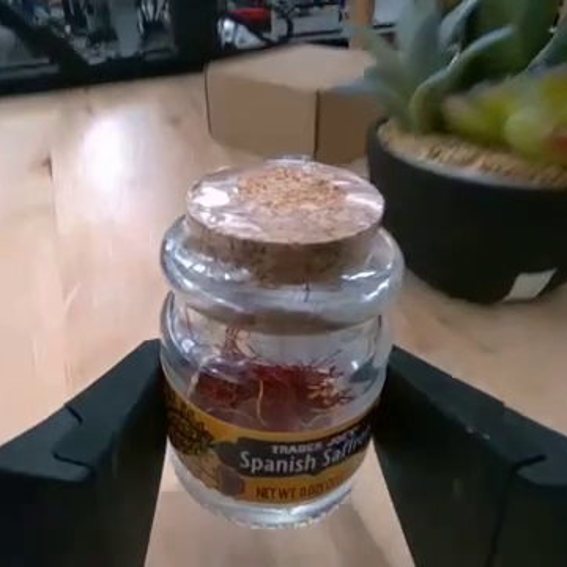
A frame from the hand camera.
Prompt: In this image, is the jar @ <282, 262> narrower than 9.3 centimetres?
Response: yes

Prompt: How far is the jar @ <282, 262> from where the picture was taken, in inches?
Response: 2.7 inches from the camera.

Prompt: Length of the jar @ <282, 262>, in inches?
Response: I'd put the jar @ <282, 262> at 2.5 inches.

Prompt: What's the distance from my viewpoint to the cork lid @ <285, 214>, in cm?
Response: It's 7.3 centimetres away.

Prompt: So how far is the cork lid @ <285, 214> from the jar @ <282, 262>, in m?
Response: About 0.009 metres.

